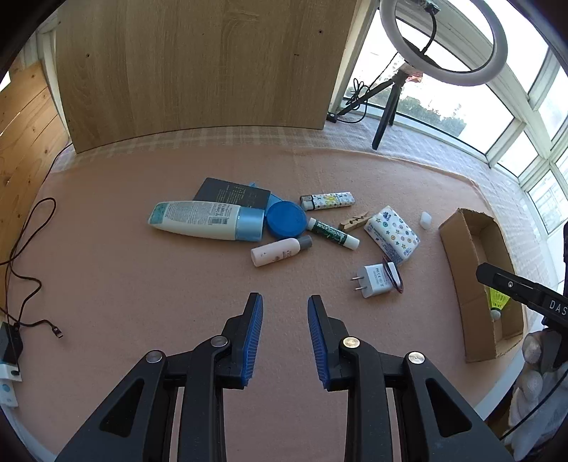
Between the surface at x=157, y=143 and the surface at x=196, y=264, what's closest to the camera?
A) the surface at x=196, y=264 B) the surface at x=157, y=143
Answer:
A) the surface at x=196, y=264
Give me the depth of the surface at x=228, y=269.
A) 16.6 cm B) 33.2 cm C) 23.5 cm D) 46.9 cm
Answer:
C) 23.5 cm
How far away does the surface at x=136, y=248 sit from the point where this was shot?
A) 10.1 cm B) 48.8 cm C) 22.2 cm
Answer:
C) 22.2 cm
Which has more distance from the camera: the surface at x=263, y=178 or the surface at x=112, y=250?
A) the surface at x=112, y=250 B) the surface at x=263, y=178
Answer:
B) the surface at x=263, y=178
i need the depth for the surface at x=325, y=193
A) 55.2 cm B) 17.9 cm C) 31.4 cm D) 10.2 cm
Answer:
C) 31.4 cm
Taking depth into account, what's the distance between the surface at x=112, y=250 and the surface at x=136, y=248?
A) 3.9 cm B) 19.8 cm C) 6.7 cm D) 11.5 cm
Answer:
A) 3.9 cm
